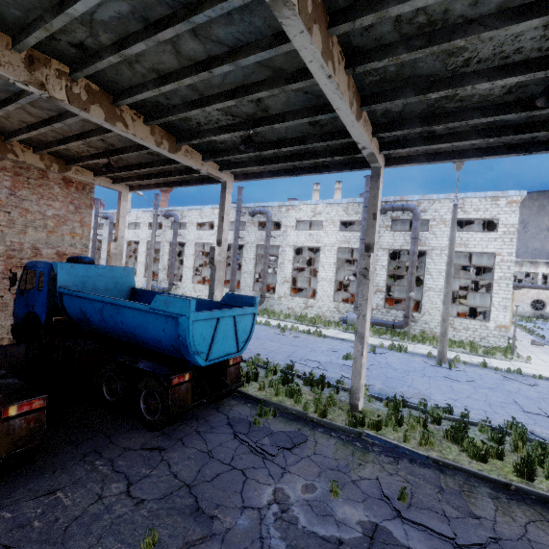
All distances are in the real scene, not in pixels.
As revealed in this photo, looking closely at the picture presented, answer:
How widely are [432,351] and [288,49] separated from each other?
754 inches

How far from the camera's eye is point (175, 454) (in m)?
6.49

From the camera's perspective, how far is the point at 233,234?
34.8 m

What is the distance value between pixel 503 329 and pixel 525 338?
9.23 m

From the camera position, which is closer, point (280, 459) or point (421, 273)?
point (280, 459)

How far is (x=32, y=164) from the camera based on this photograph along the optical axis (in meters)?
12.3

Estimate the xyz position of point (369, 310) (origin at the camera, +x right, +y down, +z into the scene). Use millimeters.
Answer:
(2955, 1105, 9773)

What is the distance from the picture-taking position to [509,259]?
22.9m

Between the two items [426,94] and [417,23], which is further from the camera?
[426,94]

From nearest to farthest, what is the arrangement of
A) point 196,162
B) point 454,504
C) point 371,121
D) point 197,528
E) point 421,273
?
point 197,528 → point 454,504 → point 371,121 → point 196,162 → point 421,273

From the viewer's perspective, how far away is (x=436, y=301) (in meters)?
25.0

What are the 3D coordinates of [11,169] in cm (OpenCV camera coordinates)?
(-1094, -435, 1228)

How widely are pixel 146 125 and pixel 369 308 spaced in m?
8.75

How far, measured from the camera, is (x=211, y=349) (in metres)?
7.40

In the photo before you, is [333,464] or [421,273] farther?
[421,273]

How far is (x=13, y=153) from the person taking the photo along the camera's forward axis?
38.5 feet

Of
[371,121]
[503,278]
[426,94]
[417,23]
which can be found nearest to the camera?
[417,23]

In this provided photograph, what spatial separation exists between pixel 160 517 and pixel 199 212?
3539 centimetres

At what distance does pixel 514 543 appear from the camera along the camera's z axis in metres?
5.18

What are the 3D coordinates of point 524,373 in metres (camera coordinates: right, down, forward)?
(12.49, 4.95, 16.00)

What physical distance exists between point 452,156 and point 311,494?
9.37 m

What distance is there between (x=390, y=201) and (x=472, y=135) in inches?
774

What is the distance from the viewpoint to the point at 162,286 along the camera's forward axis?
131 feet
